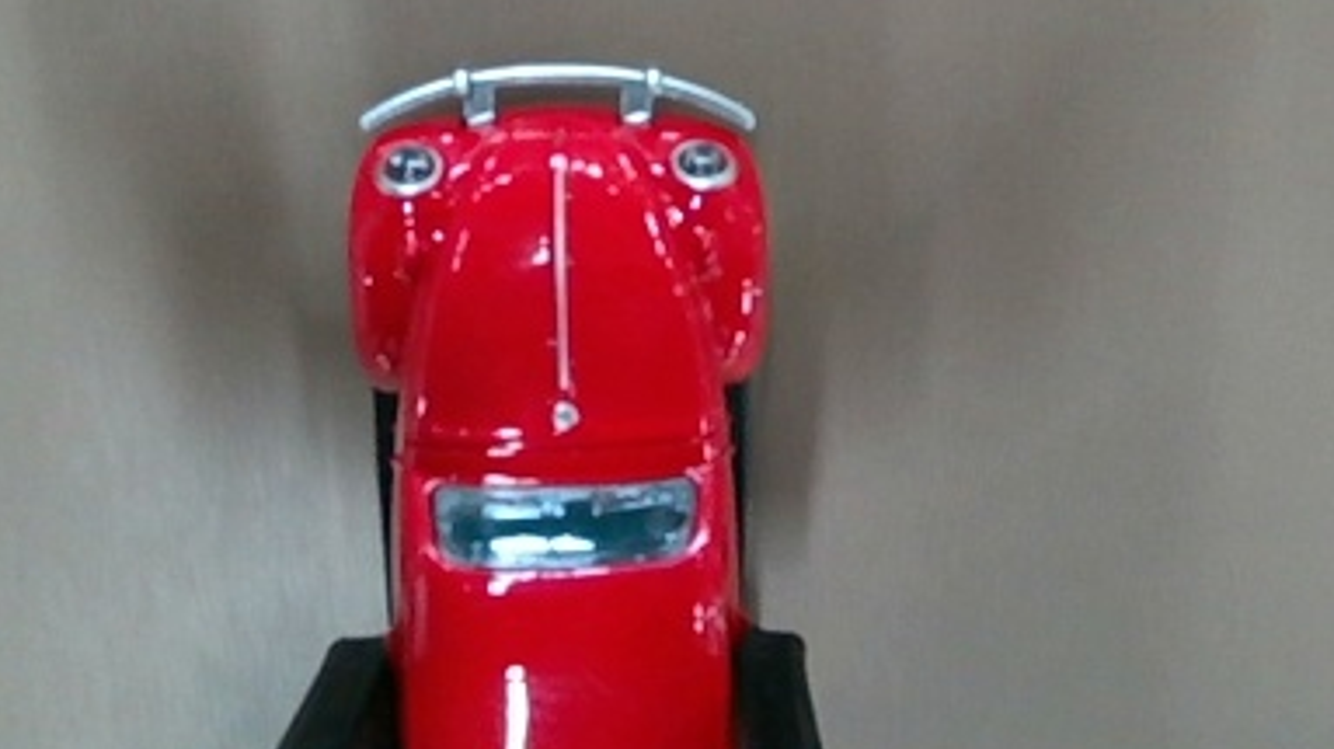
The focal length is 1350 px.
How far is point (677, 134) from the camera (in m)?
0.145
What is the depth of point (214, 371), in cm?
16.3
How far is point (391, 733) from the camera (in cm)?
15.1
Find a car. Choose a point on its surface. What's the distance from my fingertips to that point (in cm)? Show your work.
Where the fingertips would meet: at (567, 710), depth: about 16.4 cm
Car: at (559, 217), depth: about 13.5 cm
Ahead = object depth - fingertip depth = 13.5 - 16.4 = -2.9 cm
Right of the fingertips: about 0.1 cm
Down from the fingertips: about -6.0 cm
Total distance = sqrt(ahead^2 + right^2 + down^2) = sqrt((-2.9)^2 + 0.1^2 + (-6.0)^2) = 6.7 cm
